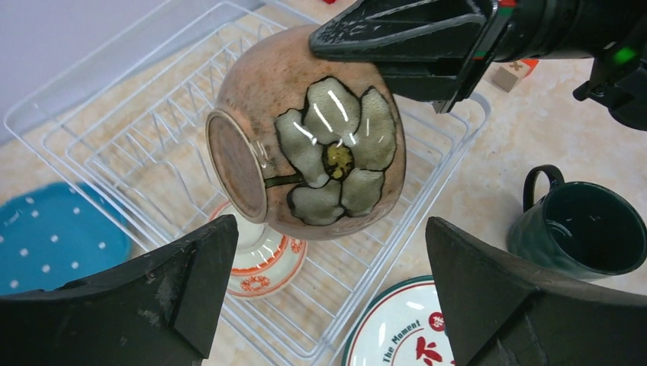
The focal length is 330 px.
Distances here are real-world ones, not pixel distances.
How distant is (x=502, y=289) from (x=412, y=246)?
0.303 meters

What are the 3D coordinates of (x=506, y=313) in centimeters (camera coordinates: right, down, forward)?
(4.4, 3.2, 8.1)

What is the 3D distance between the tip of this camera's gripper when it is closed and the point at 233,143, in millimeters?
64

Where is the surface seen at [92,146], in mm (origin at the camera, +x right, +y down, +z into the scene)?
(-331, -52, 456)

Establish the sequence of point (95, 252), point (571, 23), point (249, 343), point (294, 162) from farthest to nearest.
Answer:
1. point (95, 252)
2. point (249, 343)
3. point (571, 23)
4. point (294, 162)

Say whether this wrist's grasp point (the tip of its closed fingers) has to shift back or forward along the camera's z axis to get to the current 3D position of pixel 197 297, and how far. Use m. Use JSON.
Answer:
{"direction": "back", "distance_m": 0.042}

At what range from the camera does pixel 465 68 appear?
17.6 cm

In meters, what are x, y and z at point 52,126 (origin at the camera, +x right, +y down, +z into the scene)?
(-0.404, -0.082, 0.475)

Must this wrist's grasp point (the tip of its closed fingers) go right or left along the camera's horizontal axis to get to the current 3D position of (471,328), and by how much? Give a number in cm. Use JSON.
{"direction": "right", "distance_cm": 4.4}

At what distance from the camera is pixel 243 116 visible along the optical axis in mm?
155

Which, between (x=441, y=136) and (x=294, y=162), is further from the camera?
(x=441, y=136)

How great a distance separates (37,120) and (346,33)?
55.3 centimetres

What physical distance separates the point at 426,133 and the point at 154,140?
14.78 inches

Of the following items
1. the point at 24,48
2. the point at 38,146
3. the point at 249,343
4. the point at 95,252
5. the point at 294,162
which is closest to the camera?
the point at 294,162

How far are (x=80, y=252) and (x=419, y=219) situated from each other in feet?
1.295

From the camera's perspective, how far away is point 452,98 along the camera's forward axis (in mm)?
200

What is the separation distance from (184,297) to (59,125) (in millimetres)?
517

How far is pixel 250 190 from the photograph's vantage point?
170 millimetres

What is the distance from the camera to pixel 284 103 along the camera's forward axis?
0.486 feet

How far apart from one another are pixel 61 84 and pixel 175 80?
0.531ft

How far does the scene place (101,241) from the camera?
14.94 inches

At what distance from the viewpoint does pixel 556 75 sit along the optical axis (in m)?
0.490

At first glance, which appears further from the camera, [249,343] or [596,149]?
[596,149]

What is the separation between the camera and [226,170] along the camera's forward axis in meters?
0.187

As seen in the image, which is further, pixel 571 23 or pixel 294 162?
pixel 571 23

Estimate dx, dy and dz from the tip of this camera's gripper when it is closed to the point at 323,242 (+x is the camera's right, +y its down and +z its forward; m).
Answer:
(-0.006, 0.050, 0.233)

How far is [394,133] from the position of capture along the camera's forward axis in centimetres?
15.9
